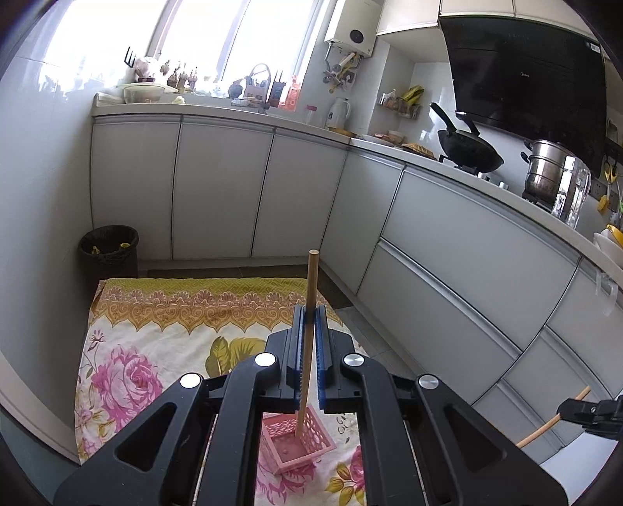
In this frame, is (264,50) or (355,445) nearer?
(355,445)

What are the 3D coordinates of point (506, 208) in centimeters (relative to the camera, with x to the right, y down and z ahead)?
(56.6, -13.5, 51.9)

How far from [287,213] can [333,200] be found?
26.9 centimetres

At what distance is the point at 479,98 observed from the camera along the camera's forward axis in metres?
0.813

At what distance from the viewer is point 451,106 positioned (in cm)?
108.5

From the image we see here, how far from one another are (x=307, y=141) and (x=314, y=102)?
0.652m

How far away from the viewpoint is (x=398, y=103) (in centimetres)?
124.8

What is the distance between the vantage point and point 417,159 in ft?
2.535

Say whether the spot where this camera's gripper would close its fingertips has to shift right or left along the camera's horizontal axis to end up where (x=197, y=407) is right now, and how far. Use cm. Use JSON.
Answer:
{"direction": "left", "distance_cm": 3.4}

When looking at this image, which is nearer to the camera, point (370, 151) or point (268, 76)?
point (370, 151)

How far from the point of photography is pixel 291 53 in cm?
124.4

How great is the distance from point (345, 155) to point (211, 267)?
0.883 metres

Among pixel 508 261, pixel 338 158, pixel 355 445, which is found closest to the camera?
pixel 355 445

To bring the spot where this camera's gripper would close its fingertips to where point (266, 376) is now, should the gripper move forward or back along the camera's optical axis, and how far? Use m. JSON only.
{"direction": "back", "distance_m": 0.056}

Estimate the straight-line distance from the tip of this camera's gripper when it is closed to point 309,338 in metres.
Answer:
0.016

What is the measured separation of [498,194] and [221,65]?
164.4cm

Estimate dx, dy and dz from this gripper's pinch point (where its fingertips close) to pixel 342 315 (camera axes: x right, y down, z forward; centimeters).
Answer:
(14.8, 25.7, 99.9)

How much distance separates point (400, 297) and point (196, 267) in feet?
3.090

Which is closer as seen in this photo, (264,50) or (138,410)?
(138,410)

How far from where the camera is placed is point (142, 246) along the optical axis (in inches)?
34.97

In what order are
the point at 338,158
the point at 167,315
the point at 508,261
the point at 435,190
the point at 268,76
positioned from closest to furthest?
the point at 167,315 → the point at 508,261 → the point at 435,190 → the point at 338,158 → the point at 268,76

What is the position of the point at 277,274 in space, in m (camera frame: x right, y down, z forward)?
(-0.179, 0.108, 1.254)

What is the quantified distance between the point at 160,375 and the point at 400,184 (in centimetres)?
96.6

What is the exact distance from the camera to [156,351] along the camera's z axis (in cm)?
36.1

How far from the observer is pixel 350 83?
1.417 m

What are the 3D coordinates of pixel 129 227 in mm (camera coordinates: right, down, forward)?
(-723, -109, 747)

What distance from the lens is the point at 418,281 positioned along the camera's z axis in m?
0.821
